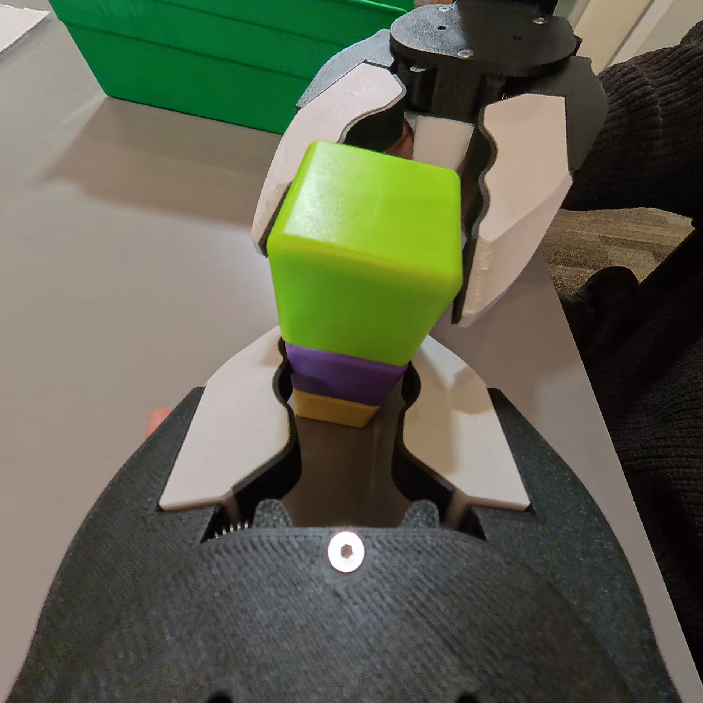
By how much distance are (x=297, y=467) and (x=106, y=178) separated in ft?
0.960

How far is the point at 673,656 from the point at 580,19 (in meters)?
4.087

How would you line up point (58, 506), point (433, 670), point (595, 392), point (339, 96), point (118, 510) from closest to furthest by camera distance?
point (433, 670) → point (118, 510) → point (339, 96) → point (58, 506) → point (595, 392)

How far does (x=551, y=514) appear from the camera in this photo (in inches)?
2.33

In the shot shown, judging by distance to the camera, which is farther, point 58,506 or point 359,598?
point 58,506

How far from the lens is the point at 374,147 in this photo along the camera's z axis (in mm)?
116

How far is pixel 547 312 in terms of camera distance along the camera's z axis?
0.760 ft

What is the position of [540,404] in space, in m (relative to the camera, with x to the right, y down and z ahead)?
(0.124, 0.034, 0.193)

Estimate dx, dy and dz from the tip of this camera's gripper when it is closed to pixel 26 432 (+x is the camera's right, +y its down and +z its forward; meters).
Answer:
(-0.160, 0.050, 0.002)

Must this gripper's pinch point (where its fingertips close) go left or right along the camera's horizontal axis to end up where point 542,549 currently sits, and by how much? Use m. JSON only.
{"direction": "right", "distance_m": 0.036}

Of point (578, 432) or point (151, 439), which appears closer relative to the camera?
point (151, 439)

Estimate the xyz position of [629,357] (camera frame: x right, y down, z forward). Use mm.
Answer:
(227, 5, 241)

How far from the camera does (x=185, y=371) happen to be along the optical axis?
17.2cm

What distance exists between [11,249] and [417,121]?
0.860 ft

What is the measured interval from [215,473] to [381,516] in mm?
111

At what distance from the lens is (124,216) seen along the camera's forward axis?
0.719 feet

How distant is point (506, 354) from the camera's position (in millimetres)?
208

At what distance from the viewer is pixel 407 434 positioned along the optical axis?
0.249ft

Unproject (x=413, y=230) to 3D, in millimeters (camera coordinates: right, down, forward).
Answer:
(14, -26, 64)

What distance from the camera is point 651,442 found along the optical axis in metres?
0.194

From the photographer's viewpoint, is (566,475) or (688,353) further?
(688,353)

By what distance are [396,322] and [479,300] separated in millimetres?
24

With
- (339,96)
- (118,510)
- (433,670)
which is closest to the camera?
(433,670)

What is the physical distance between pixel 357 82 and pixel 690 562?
0.986 feet

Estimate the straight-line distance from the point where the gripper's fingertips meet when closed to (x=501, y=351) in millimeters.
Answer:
126

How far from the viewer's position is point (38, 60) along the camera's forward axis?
0.296m

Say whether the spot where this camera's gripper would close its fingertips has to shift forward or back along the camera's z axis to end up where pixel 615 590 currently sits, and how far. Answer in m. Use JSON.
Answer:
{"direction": "back", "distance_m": 0.095}
